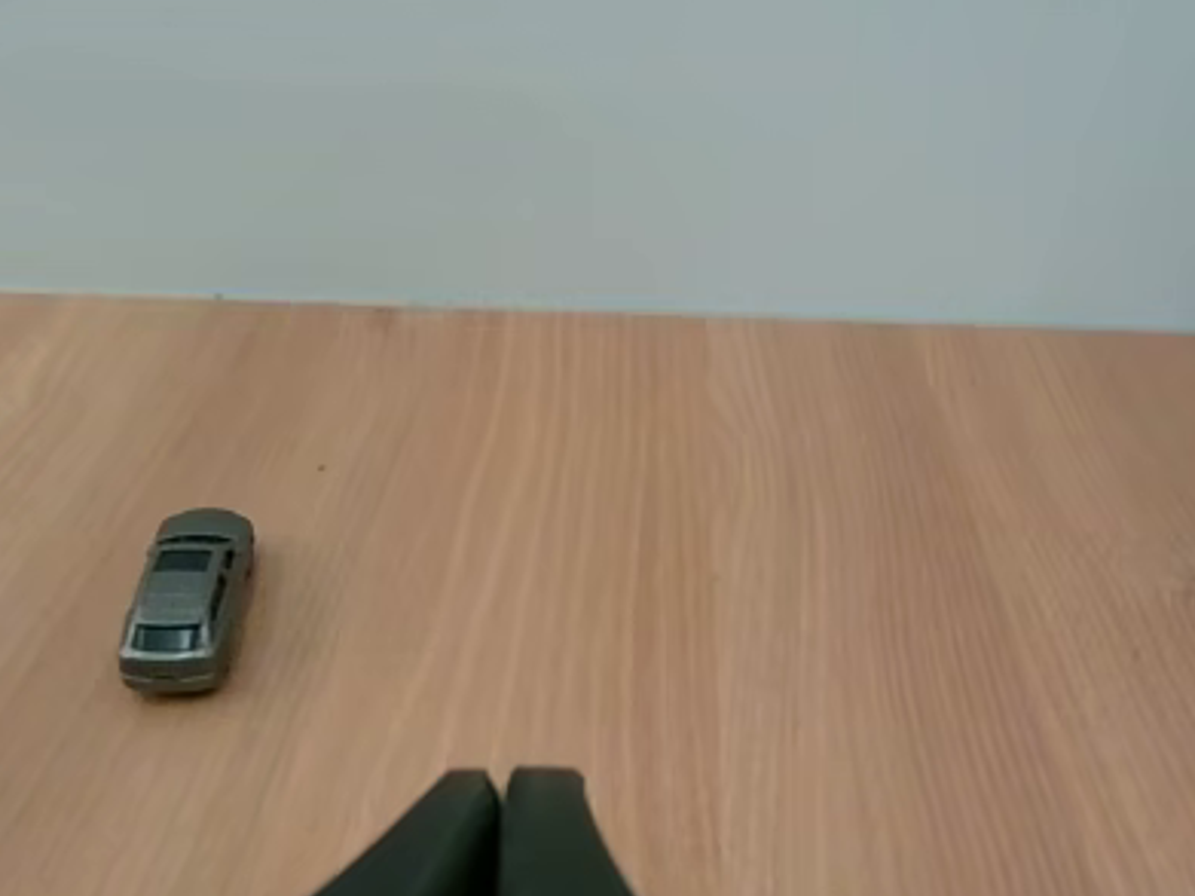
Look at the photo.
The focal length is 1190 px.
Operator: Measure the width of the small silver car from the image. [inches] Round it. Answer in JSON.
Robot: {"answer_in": 1}
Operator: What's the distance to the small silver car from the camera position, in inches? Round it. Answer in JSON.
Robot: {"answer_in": 12}
